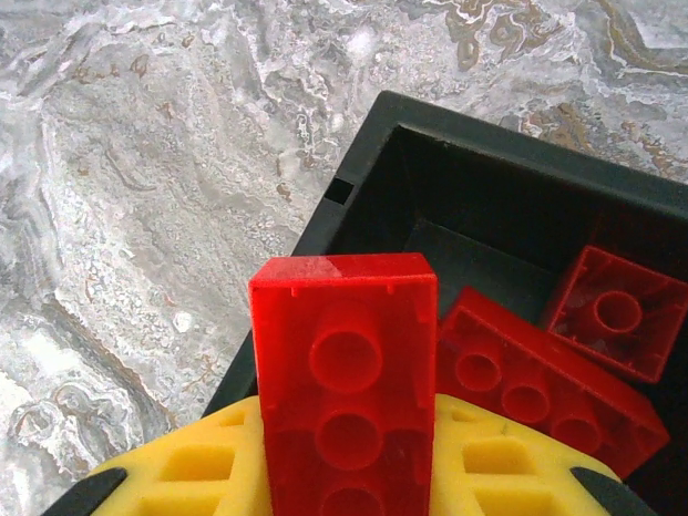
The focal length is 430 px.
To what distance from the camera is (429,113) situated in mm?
124

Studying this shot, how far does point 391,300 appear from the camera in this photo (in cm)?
7.1

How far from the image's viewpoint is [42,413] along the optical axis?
22.2 centimetres

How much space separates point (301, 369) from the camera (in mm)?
72

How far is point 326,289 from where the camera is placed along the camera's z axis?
0.070m

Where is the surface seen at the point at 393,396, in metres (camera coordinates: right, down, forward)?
(0.008, 0.024, 0.074)

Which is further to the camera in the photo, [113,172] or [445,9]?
[113,172]

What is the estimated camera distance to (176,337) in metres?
0.214

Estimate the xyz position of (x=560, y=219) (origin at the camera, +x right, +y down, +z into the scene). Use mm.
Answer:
(65, -12, 131)

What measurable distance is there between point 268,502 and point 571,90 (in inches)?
8.31

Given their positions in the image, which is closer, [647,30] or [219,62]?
[647,30]

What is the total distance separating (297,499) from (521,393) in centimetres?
7.9

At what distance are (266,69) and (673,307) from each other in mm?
219

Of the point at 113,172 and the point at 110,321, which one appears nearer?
the point at 110,321

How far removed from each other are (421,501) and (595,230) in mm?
99

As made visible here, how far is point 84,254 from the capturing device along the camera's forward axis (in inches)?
9.51

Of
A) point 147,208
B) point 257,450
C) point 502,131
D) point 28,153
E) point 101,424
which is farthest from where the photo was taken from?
point 28,153

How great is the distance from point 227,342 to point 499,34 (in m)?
0.201

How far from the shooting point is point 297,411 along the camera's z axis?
2.84 inches

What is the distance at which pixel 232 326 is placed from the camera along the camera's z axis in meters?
0.208

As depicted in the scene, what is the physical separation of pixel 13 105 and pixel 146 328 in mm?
197

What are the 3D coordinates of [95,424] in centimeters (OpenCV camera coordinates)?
(-12.4, 8.3, 21.3)

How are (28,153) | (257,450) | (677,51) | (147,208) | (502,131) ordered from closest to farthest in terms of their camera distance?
(257,450), (502,131), (677,51), (147,208), (28,153)
